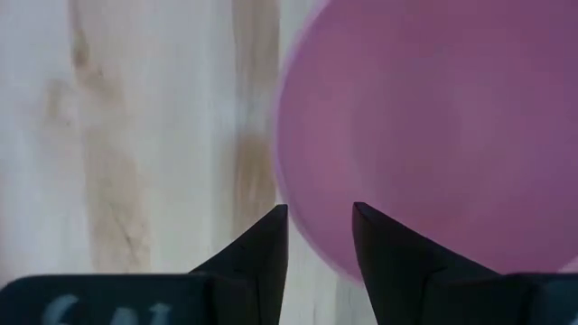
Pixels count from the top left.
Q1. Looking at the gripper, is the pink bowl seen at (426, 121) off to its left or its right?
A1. right

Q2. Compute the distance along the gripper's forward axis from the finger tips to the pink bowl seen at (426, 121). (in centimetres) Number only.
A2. 8.1

